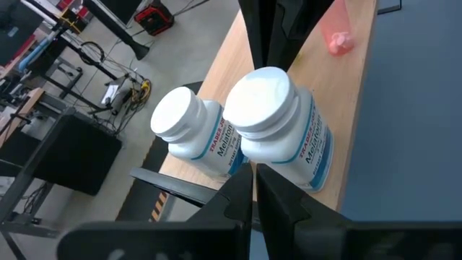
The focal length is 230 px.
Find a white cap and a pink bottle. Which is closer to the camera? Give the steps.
White cap: at (262, 94), depth ≈ 12.0 cm
Pink bottle: at (334, 22), depth ≈ 19.2 cm
Depths: 12.0 < 19.2
Closer to the camera: white cap
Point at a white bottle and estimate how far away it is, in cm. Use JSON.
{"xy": [271, 112], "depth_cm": 11.0}
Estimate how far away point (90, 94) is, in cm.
337.8
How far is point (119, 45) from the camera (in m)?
3.818
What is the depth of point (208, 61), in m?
2.261
